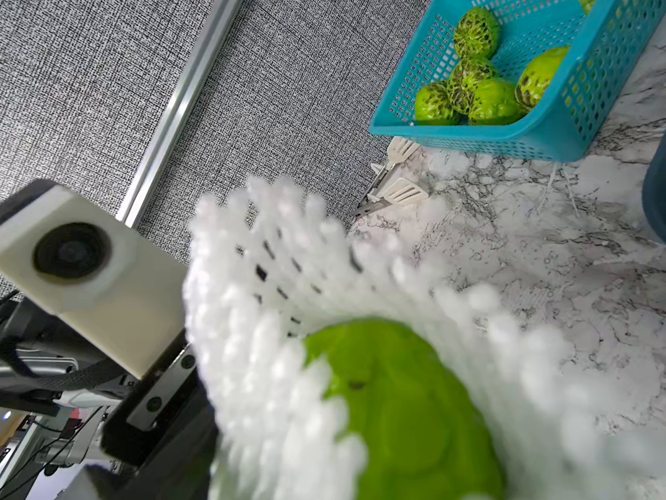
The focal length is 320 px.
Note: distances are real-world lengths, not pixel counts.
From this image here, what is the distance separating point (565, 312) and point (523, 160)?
7.22 inches

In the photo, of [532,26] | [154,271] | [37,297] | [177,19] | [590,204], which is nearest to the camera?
[37,297]

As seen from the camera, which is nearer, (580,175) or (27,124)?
(580,175)

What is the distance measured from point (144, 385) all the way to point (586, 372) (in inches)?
11.42

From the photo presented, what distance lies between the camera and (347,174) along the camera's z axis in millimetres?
763

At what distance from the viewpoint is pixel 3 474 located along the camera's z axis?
0.715 metres

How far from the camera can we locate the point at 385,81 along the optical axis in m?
0.723

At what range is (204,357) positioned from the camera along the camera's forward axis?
0.268 ft

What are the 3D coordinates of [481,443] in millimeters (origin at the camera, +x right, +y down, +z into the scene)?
(30, 36, 63)

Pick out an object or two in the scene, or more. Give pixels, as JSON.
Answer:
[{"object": "held custard apple", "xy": [408, 426]}]

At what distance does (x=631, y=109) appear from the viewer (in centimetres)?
26.2

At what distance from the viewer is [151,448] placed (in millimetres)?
155

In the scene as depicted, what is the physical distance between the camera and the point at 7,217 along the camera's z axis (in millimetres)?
119

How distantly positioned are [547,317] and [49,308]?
0.327m

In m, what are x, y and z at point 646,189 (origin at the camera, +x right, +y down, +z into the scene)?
(0.197, -0.035, 0.175)

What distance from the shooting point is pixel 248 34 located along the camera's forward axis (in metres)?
0.638

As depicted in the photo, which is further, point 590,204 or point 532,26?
point 532,26

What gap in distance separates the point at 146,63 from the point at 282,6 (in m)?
0.275
